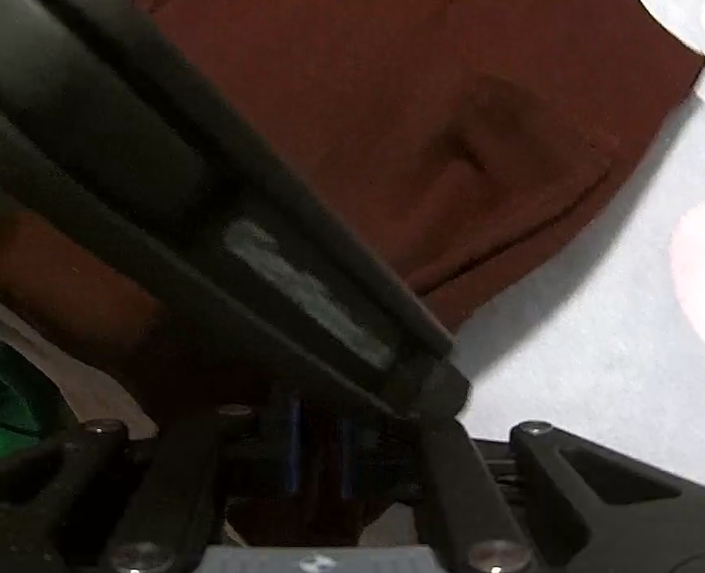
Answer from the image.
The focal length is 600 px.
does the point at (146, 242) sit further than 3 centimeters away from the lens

yes

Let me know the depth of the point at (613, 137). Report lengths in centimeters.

22.0 centimeters

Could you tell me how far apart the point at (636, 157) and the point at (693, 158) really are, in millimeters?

40 millimeters

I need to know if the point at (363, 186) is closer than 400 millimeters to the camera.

yes

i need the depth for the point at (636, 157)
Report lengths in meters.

0.214 meters

